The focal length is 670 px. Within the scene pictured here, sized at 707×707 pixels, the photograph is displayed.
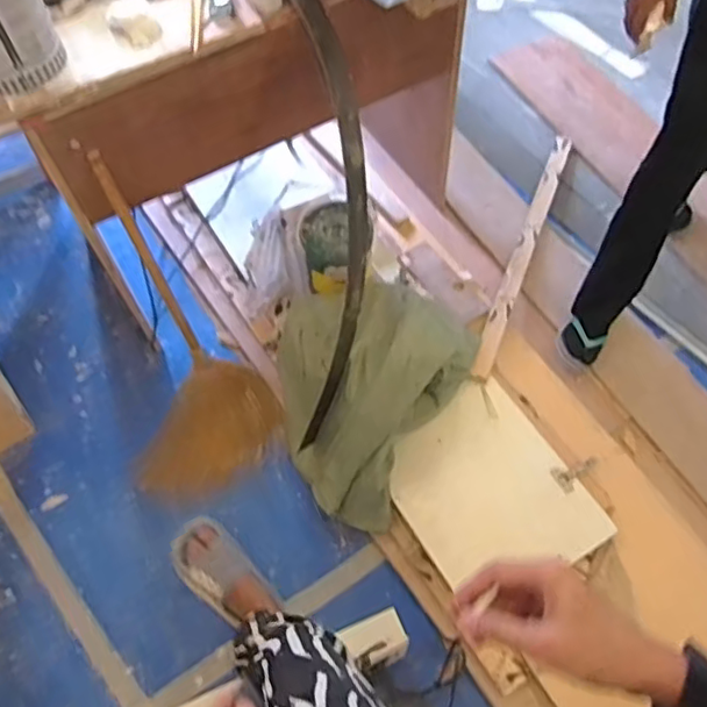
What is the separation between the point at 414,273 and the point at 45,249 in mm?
1167

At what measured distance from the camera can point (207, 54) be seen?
123.8 cm

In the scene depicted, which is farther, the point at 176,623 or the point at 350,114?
the point at 176,623

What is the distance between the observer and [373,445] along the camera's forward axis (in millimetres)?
1461

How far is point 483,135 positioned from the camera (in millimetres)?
2368

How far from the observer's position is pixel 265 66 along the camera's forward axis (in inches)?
54.67

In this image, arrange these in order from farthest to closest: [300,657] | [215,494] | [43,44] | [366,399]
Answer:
[215,494], [366,399], [43,44], [300,657]

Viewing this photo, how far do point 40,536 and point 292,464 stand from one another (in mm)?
614

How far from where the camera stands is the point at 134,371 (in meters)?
1.848

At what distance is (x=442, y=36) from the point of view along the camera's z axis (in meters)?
1.481

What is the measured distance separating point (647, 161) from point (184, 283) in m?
1.277

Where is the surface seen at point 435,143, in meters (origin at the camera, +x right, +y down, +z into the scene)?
(0.232, -0.595, 1.903)

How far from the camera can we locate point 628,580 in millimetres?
1438

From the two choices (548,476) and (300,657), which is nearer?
(300,657)

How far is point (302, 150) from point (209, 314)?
62.1 centimetres

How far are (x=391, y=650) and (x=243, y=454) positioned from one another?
59.6 cm

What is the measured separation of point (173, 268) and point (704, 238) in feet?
5.224

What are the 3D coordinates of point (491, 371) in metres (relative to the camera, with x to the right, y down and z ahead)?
(0.352, 0.046, 1.715)

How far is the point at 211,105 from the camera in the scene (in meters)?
1.412

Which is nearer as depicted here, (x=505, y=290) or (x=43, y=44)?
(x=43, y=44)

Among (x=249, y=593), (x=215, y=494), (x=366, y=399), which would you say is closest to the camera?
(x=249, y=593)

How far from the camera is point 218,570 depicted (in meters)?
1.275

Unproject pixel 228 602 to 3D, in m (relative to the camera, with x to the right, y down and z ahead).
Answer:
(-0.236, 0.471, 1.269)
